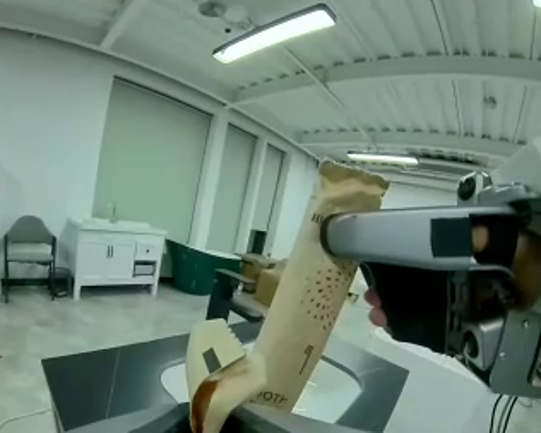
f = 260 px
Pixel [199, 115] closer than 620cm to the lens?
Yes
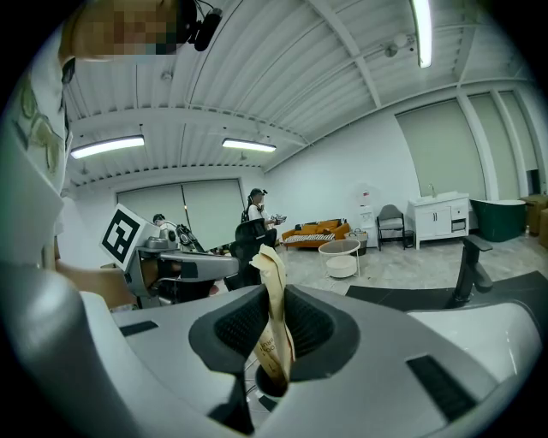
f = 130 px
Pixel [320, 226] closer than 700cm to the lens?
Yes
